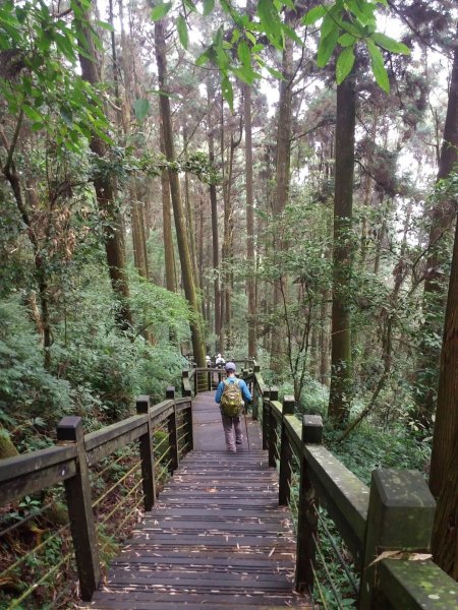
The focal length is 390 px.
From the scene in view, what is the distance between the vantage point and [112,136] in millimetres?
7934

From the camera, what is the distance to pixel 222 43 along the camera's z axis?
1.94 m

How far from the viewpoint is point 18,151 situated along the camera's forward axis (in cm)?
602

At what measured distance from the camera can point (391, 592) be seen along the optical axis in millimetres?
1213

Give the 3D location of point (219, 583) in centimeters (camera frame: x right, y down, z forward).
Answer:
(-7, 204, 289)

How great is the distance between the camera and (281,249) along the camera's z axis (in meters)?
10.9

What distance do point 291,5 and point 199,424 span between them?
33.7 feet

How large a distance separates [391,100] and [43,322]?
1107cm

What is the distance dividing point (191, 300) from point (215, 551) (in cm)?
1249

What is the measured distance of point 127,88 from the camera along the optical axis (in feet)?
49.1

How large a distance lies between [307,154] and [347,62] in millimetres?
19709

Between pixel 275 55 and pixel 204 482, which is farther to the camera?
pixel 275 55

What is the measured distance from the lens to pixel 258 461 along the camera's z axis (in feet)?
22.8

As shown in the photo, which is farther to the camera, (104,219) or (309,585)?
(104,219)

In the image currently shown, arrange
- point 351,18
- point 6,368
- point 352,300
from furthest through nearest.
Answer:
point 352,300 → point 6,368 → point 351,18

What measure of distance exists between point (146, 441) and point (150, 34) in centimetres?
1732

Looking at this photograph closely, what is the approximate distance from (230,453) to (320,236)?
242 inches

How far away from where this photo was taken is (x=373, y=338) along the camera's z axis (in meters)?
11.3

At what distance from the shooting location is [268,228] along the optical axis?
1072cm

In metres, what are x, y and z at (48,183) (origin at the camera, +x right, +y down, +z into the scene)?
(-2.53, -1.71, 5.52)

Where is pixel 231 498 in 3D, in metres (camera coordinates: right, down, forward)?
(0.03, 2.33, 4.73)

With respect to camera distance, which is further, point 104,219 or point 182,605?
point 104,219

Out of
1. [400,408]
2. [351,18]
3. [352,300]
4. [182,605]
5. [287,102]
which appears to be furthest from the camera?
[287,102]
